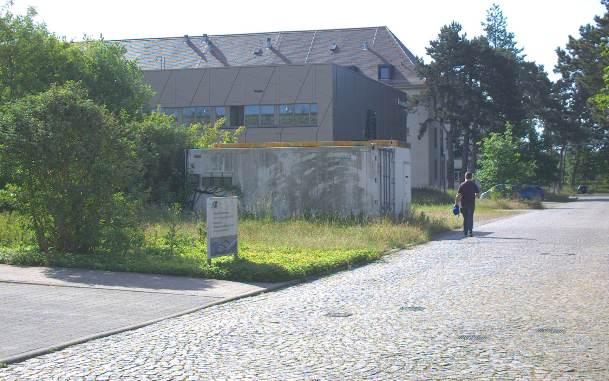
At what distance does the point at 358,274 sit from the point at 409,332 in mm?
7589

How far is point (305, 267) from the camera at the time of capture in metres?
17.7

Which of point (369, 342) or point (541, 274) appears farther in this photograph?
point (541, 274)

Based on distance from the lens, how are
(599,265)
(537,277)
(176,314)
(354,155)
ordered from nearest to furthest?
1. (176,314)
2. (537,277)
3. (599,265)
4. (354,155)

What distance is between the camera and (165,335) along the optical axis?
10686mm

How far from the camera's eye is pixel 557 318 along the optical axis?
1217 centimetres

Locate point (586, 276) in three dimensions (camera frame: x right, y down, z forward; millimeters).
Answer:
(4699, 1468, 17968)

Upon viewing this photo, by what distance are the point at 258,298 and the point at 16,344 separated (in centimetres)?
497

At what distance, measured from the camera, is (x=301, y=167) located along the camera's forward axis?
32316 mm

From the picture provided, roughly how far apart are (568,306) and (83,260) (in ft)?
26.6

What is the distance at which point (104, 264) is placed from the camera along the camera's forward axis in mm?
17750

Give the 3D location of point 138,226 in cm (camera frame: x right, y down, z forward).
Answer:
(-345, 83, 2285)

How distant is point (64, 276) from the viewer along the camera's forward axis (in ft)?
52.4

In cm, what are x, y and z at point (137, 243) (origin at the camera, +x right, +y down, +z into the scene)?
(-293, 101, 1935)

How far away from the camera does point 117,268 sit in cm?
1742

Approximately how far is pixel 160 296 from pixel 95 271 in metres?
2.94

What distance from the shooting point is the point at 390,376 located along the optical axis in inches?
334

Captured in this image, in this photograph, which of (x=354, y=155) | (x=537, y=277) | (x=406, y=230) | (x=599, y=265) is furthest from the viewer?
(x=354, y=155)

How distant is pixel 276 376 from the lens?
328 inches

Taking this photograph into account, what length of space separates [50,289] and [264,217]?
16.2 m

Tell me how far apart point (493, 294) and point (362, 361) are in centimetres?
618

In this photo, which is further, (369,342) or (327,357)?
(369,342)

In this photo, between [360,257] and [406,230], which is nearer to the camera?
[360,257]
